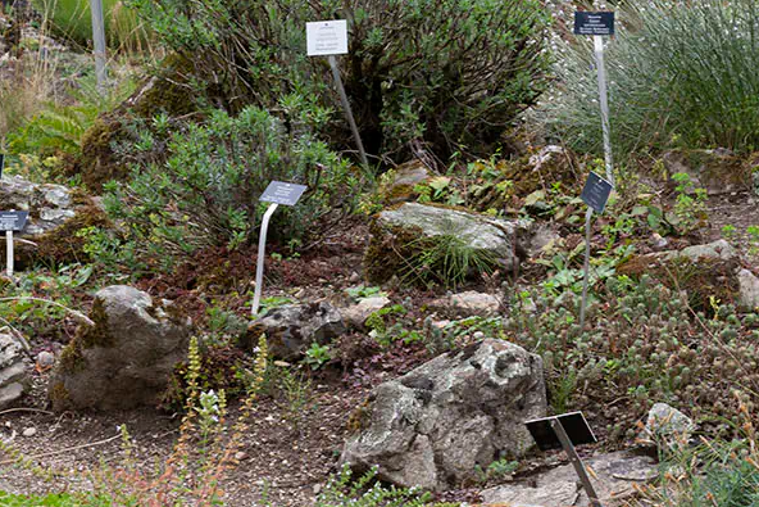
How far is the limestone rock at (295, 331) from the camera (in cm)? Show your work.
Endpoints: (248, 345), (329, 300)
True span ≈ 35.8 cm
Apparent span = sqrt((329 - 248)^2 + (345 - 300)^2) = 93 px
Focal length ≈ 1480 px
Distance = focal length * true span / apparent span = 1480 * 35.8 / 93 = 569.7 cm
